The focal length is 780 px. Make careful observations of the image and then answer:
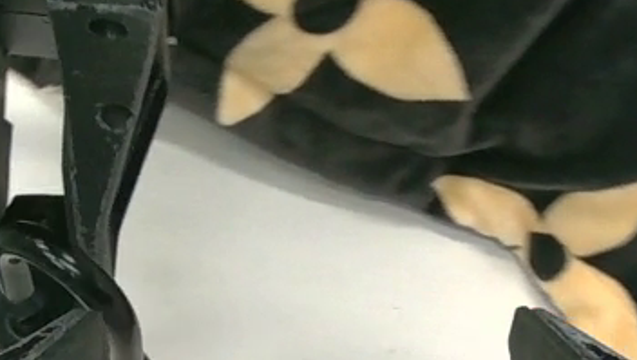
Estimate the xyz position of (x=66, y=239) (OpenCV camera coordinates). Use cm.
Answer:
(-6.6, 1.6, 20.5)

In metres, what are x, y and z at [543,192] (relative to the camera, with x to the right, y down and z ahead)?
(0.123, 0.007, 0.427)

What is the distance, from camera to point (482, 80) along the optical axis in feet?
1.250

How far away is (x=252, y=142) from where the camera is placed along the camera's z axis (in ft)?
1.511

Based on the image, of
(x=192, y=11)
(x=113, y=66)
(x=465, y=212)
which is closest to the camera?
(x=113, y=66)

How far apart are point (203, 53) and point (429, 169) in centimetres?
13.9

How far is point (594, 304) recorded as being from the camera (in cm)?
43.3

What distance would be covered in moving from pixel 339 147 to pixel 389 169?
0.032 metres

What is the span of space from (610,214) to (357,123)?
141 millimetres

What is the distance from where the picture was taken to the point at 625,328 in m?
0.426

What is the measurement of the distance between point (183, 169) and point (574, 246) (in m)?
0.222

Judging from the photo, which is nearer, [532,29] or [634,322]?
[532,29]

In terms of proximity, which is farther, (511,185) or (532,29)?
(511,185)

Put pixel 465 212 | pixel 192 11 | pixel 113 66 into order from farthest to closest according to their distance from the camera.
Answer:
pixel 465 212
pixel 192 11
pixel 113 66

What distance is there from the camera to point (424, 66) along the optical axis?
0.380m

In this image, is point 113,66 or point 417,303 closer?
point 113,66

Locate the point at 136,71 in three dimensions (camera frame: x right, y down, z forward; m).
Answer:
(-0.039, -0.023, 0.171)

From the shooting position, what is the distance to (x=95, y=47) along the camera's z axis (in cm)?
16.3

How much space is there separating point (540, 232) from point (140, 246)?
223 millimetres

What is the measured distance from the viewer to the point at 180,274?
1.348 ft

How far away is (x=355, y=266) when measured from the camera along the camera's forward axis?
0.443m

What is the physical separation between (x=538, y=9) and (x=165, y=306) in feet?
0.761

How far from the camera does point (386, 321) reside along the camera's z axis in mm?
432
